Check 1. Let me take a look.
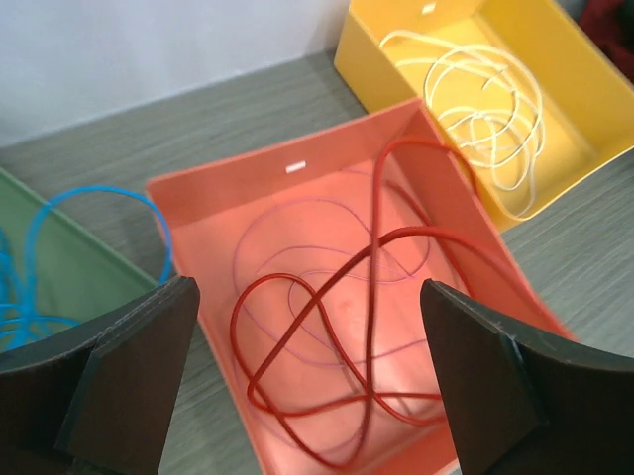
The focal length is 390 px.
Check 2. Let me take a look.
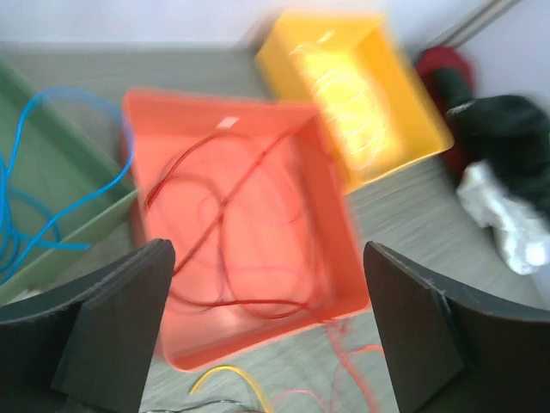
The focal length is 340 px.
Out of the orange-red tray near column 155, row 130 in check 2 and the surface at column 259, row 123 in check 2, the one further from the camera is the surface at column 259, row 123 in check 2.
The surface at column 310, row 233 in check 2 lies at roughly 14.2in from the camera.
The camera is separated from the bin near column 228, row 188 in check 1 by 9.6in.
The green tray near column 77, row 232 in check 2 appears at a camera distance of 7.8in.
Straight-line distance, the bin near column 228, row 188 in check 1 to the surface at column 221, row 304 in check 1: 2.9in.
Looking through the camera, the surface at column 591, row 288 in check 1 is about 12.2in away.
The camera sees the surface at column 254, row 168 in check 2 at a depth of 14.0in.
